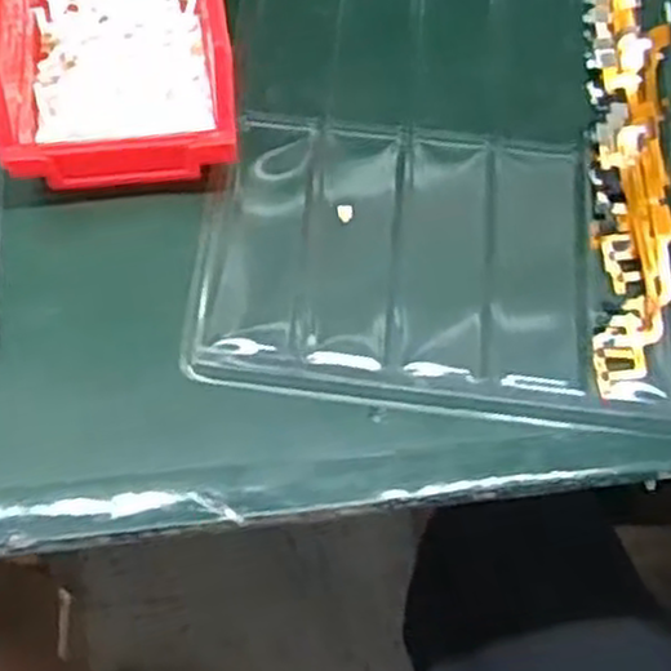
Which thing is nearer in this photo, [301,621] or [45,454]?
[45,454]

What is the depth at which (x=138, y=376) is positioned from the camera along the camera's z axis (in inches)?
16.35

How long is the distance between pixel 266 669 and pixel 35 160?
0.780 metres

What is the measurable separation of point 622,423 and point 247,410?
0.158 meters

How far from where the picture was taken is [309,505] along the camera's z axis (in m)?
0.392

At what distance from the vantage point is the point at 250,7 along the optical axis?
493 mm

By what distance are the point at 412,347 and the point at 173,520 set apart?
127 mm

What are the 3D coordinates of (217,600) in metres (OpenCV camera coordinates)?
(-0.130, 0.290, 1.074)

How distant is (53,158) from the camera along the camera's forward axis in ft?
1.353

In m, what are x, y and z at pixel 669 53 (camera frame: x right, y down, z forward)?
(0.170, -0.144, 0.489)

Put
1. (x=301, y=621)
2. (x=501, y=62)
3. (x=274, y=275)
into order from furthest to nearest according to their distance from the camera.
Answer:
(x=301, y=621) > (x=501, y=62) > (x=274, y=275)

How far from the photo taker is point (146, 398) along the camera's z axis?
412mm

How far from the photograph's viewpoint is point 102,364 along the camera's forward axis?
415 mm

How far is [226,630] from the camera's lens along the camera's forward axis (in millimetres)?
1068

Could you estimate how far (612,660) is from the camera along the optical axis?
568 millimetres

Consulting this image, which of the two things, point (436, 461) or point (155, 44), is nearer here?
point (436, 461)

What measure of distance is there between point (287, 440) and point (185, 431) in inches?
1.71

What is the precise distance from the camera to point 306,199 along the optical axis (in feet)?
1.480

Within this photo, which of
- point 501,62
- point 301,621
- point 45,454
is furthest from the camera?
point 301,621

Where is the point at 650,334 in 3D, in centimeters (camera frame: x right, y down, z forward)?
(13.9, -0.1, 43.3)

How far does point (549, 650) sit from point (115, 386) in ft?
1.003

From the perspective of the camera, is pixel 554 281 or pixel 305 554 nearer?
pixel 554 281

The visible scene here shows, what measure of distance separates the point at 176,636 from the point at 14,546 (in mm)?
723
